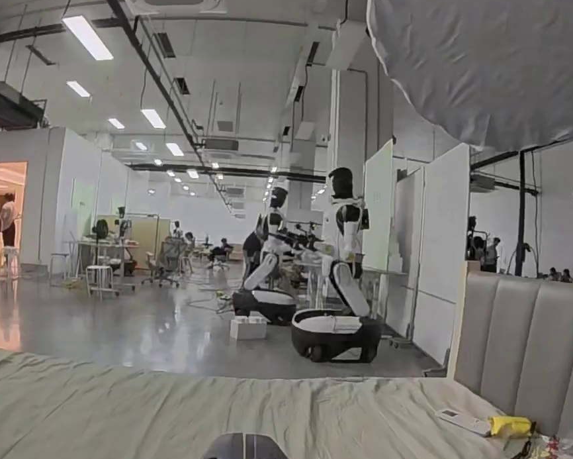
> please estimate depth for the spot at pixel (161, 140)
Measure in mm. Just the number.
7608
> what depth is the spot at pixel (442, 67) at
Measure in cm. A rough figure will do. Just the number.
111
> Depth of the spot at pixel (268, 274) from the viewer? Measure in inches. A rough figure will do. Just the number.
167
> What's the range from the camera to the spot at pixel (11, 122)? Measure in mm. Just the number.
5820
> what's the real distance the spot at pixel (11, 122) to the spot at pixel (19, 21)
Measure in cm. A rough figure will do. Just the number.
222
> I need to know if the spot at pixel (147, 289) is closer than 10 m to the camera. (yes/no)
yes
